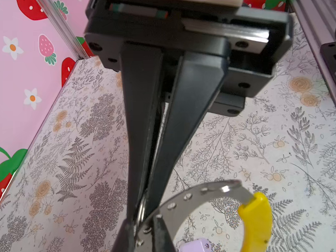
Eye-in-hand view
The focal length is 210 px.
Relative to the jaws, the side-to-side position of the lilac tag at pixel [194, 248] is 7.8 cm to the right.
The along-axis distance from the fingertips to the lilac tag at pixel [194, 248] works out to 13.1 cm.
